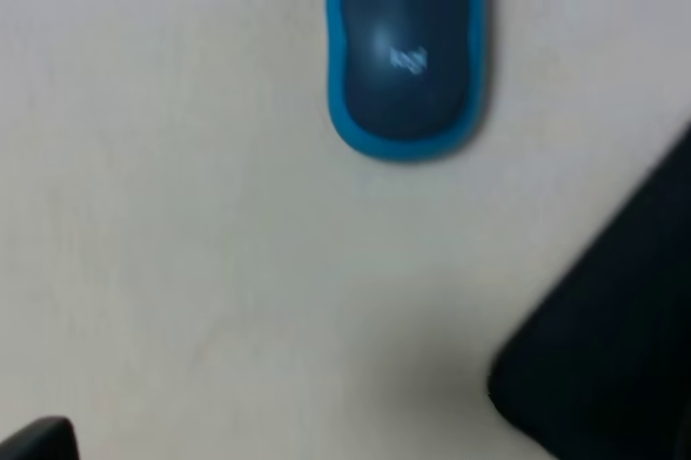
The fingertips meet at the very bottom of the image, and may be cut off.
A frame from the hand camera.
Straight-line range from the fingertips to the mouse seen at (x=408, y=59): 155 mm.
